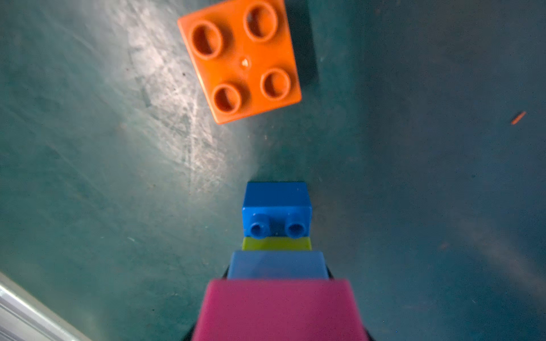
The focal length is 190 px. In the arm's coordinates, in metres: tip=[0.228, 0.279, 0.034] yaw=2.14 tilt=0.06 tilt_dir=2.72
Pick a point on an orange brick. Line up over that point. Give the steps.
Orange brick: at (240, 59)
Going straight down, the gripper lands at: (277, 234)
Gap right in the picture ~ -0.015 m
Gap up in the picture ~ 0.089 m
Picture right, in the arm's axes = (cos(yaw), sin(yaw)) = (cos(2.14), sin(2.14)) = (-0.539, 0.842)
Picture up, in the arm's axes = (-sin(yaw), cos(yaw)) = (-0.842, -0.539)
Move = gap right * picture right + gap up * picture up = -0.015 * (-0.539, 0.842) + 0.089 * (-0.842, -0.539) = (-0.067, -0.061) m
New position = tip + move = (0.228, 0.279) + (-0.067, -0.061) = (0.161, 0.218) m
Length of the move = sqrt((-0.067)**2 + (-0.061)**2) = 0.091 m
Lined up already (within 0.02 m)? 0.091 >= 0.02, so no
